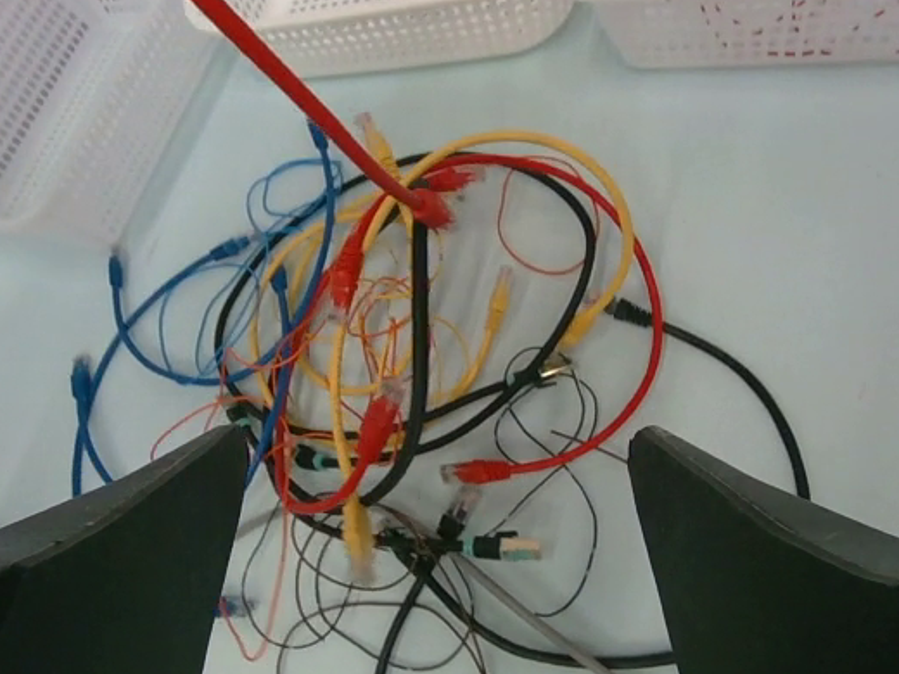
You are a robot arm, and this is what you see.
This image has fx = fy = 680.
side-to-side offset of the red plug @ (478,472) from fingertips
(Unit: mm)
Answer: 23 millimeters to the right or so.
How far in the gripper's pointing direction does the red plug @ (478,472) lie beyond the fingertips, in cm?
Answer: 12.7 centimeters in the pointing direction.
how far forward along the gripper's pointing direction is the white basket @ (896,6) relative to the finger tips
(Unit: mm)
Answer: 308 millimeters.
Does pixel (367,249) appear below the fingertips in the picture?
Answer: No.
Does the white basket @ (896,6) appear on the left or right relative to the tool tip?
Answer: I'd say right.
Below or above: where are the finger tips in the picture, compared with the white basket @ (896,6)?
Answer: In the picture, the finger tips are below the white basket @ (896,6).
